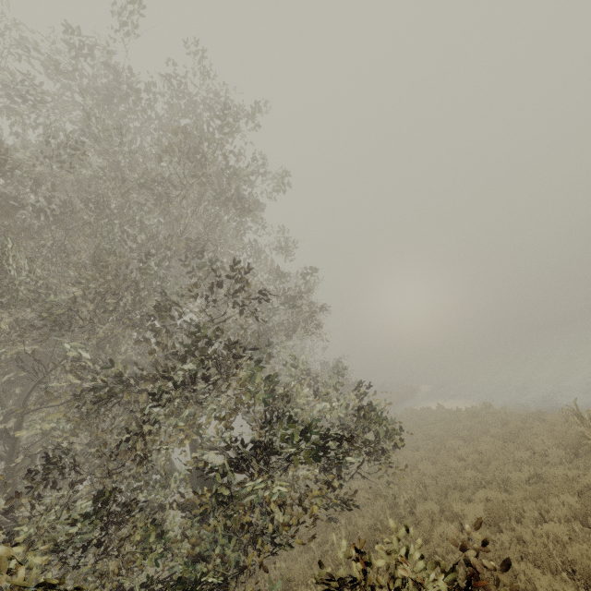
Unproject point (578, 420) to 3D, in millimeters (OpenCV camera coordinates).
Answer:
(8792, 3887, 9180)

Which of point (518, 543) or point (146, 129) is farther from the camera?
point (146, 129)

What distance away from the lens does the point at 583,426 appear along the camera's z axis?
9.13 m

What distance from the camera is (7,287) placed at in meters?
5.04

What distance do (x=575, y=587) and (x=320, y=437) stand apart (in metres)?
5.60

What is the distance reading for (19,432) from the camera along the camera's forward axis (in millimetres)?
5586

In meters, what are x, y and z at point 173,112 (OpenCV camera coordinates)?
(-3.51, -5.26, 8.48)

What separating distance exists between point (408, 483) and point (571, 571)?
249 inches

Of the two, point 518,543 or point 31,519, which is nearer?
point 31,519

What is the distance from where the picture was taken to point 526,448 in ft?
38.5

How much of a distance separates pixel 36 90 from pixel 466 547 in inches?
394

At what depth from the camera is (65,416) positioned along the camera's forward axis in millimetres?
4980

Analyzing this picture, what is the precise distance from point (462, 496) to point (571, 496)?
3.48 m

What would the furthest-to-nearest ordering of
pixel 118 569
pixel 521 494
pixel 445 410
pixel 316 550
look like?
1. pixel 445 410
2. pixel 316 550
3. pixel 521 494
4. pixel 118 569

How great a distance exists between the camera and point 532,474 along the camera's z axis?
9.45 meters

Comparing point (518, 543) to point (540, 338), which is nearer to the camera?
point (518, 543)

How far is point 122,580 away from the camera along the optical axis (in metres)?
4.75

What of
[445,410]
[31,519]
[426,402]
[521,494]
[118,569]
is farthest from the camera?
[426,402]

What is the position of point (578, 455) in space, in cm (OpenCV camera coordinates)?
(965, 546, 1007)

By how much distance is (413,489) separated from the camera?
10703 mm

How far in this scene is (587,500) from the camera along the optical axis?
7082mm
